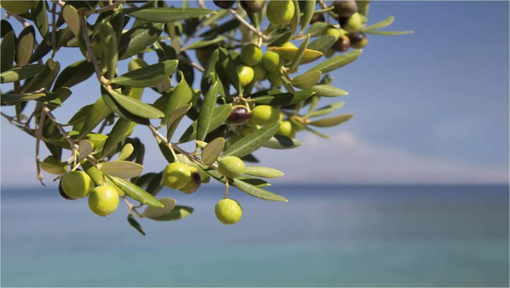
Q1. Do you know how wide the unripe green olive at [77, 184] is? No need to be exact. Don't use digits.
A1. two centimetres

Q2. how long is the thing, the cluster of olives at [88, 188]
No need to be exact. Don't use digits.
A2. four centimetres

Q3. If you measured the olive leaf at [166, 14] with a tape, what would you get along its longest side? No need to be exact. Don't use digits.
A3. six centimetres

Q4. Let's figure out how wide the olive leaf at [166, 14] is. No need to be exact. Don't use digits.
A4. one centimetre

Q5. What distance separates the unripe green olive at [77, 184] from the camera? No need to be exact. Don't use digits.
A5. forty-four centimetres

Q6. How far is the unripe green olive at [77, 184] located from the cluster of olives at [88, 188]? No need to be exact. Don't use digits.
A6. one centimetre

